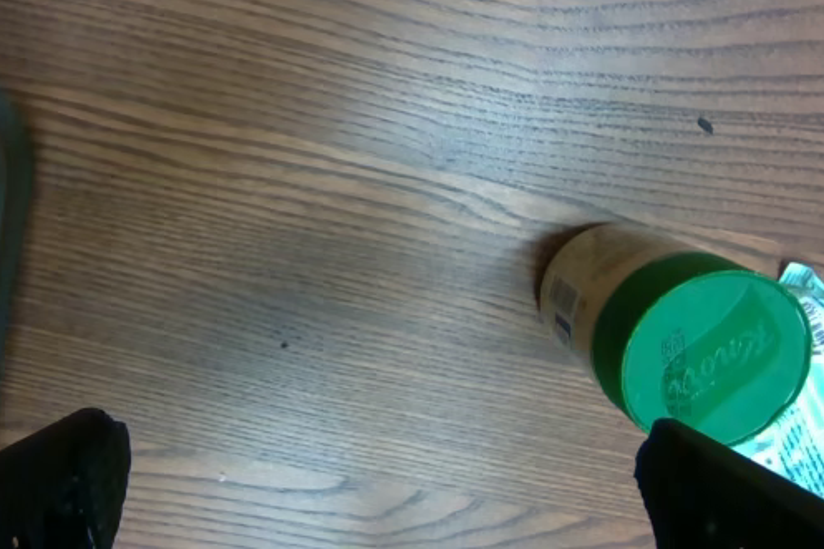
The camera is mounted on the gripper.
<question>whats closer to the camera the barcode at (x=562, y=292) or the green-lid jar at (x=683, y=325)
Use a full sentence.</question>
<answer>Of the barcode at (x=562, y=292) and the green-lid jar at (x=683, y=325), the camera is closer to the green-lid jar.</answer>
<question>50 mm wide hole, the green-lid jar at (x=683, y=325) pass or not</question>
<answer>no</answer>
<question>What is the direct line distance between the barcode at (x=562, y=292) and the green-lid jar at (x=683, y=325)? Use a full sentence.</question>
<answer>In the real scene, the barcode at (x=562, y=292) and the green-lid jar at (x=683, y=325) are separated by 57 mm, point to point.</answer>
